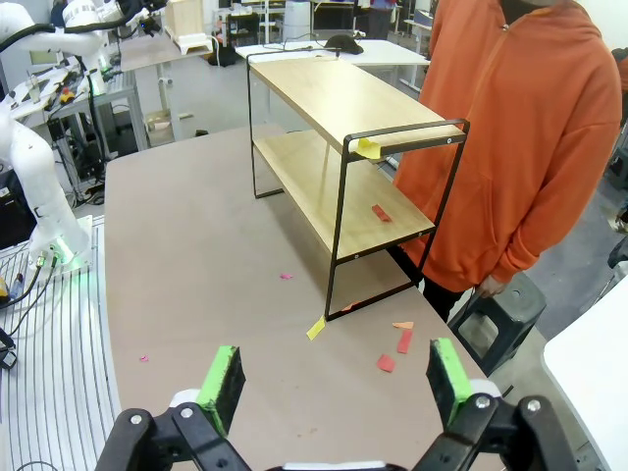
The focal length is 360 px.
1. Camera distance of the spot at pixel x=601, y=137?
14.0 in
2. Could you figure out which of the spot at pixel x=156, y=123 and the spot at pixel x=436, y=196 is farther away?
The spot at pixel x=156, y=123
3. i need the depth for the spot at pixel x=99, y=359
27.5 in
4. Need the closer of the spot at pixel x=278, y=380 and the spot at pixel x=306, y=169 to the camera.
The spot at pixel x=278, y=380
